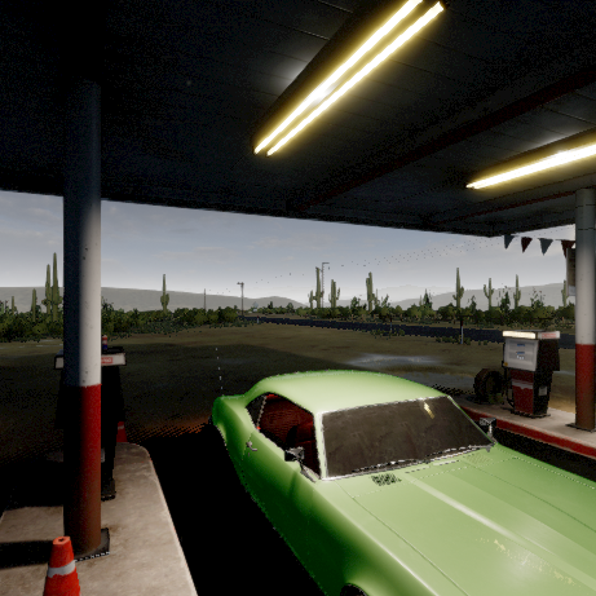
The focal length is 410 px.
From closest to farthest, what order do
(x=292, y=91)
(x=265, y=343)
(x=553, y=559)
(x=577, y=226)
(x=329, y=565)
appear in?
(x=553, y=559) < (x=329, y=565) < (x=292, y=91) < (x=577, y=226) < (x=265, y=343)

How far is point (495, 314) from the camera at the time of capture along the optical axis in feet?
119

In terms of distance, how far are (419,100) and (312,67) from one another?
4.09ft

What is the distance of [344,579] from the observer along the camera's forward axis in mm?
2353

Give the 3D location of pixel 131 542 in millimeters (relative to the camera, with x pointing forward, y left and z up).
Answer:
(3539, 1436, -2103)

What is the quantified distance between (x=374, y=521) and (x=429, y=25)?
342 cm

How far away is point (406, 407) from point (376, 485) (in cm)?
91

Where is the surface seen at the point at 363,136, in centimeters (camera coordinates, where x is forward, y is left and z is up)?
(512, -81, 199)

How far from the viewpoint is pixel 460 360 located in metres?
15.5

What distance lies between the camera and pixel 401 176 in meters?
6.76

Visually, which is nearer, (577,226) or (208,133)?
(208,133)

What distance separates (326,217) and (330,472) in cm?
651

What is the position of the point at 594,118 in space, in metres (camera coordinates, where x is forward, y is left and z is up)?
(4.62, -3.29, 1.99)

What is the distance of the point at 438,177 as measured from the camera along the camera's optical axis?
6829 mm

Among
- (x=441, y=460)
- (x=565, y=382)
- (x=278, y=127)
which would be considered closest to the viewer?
(x=441, y=460)

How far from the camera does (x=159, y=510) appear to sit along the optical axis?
4.09 m

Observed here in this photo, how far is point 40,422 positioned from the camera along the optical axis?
7.71 meters

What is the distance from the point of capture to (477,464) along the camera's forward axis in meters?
3.22

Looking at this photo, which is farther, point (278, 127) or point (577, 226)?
point (577, 226)

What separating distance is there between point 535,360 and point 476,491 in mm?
5319

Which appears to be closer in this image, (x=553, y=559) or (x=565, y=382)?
(x=553, y=559)

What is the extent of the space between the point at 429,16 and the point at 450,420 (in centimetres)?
310

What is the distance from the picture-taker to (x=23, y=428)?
735 cm
